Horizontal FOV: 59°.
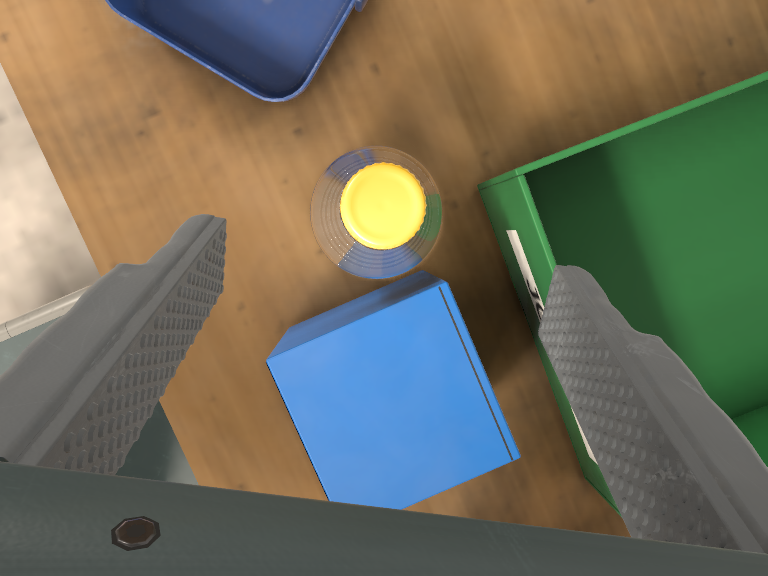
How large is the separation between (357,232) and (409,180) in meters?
0.026

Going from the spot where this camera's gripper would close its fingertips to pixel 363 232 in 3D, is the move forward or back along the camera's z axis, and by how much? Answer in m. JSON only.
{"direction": "forward", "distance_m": 0.035}

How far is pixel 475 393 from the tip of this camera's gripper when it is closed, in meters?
0.158

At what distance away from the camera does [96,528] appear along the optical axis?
0.069 meters

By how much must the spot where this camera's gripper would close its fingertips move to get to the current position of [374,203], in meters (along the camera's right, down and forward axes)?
(-0.004, -0.027, 0.034)

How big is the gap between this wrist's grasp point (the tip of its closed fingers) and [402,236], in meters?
0.039

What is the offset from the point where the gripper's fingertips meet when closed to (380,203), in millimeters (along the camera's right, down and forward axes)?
(-2, -27, 35)

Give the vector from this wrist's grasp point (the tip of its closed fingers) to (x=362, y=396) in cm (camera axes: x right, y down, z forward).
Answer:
(-1.2, 5.8, 13.7)

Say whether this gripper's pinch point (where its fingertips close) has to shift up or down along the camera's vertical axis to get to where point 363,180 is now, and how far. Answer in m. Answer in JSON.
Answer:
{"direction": "up", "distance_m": 0.035}

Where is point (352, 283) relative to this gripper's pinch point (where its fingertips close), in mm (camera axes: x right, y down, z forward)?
(-22, 0, 253)

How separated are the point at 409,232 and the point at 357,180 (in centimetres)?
2.6

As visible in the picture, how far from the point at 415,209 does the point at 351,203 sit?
0.023 m

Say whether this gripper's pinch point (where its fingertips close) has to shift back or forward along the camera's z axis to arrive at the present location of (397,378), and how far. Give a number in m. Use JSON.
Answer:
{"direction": "forward", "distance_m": 0.137}

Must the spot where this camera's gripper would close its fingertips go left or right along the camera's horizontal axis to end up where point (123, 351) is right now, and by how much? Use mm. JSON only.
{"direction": "left", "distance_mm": 48}

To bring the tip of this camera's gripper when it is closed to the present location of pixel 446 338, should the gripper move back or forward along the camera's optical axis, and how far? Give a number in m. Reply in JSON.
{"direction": "forward", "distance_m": 0.137}

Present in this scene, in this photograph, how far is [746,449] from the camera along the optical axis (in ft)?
0.400

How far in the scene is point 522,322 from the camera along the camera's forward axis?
46.8 cm

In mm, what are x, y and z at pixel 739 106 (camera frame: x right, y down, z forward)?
(240, -123, 459)

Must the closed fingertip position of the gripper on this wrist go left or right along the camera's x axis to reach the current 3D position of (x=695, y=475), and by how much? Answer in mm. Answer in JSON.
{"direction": "right", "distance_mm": 51}

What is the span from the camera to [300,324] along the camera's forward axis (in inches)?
17.60
